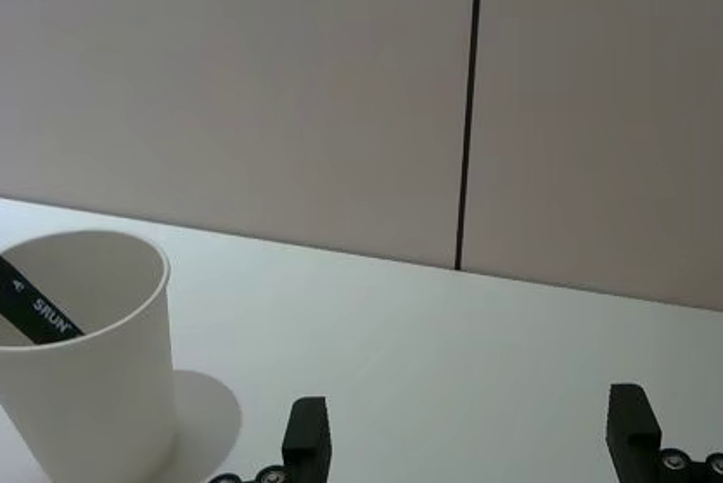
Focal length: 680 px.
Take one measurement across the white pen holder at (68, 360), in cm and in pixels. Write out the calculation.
Physical size ≈ 14.6 cm
Edge pixels: (21, 242), (172, 460)
Size in pixels = √((172 - 21)² + (460 - 242)²) = 265 px
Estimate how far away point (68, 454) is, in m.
0.338
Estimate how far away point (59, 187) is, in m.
0.594
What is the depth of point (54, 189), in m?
0.595
